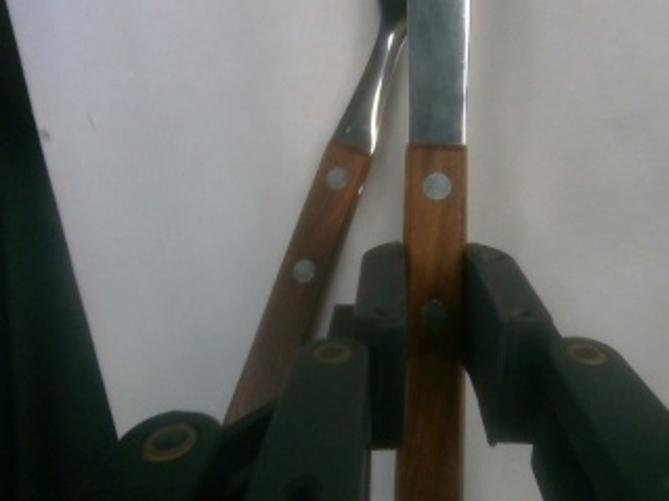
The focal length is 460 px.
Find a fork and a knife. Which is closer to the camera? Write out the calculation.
Fork: at (311, 244), depth ~ 12.9 cm
Knife: at (437, 240), depth ~ 8.5 cm
Depths: 8.5 < 12.9
Answer: knife
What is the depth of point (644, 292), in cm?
13.3
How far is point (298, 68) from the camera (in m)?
0.138
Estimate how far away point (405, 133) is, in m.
0.136
